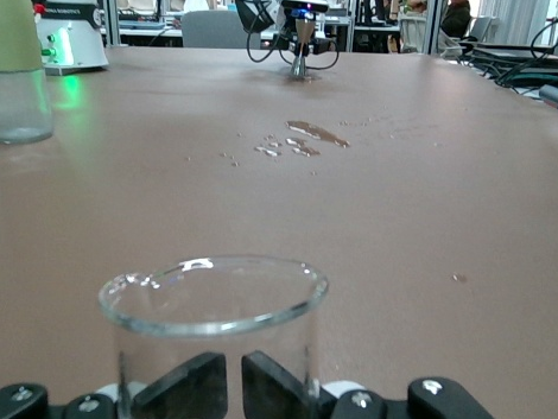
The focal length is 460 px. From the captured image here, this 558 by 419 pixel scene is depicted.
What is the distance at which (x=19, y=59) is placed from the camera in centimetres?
50.5

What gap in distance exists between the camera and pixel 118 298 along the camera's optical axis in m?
0.133

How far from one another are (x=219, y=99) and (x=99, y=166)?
377mm

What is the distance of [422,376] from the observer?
0.227 metres

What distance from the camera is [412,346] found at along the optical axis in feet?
0.813

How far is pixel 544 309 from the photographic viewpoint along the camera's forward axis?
0.280 m

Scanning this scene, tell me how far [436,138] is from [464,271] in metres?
0.346

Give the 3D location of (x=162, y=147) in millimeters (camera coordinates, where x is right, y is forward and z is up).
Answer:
(-140, 544, 74)

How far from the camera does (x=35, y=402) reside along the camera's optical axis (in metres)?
0.100

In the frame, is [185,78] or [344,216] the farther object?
[185,78]

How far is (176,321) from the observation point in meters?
0.136

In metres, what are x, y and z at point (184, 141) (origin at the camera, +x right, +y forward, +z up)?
(-0.118, 0.567, 0.085)

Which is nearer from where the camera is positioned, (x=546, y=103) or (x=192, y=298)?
(x=192, y=298)

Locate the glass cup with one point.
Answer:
(211, 359)

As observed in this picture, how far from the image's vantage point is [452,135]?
2.090ft

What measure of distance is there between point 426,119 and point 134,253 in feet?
1.803

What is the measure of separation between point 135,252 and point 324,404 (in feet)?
0.763

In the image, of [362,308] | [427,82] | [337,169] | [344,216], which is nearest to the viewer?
[362,308]
